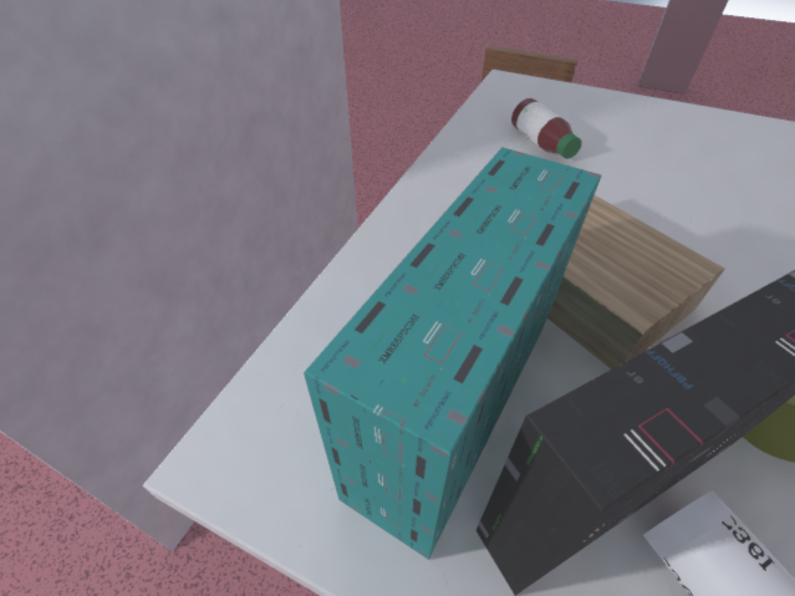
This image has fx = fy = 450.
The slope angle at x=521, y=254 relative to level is 0°.
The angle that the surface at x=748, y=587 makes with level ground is 26°.
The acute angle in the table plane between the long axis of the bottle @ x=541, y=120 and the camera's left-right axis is 66°.
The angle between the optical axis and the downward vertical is 42°.
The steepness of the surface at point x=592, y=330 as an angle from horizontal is 90°.
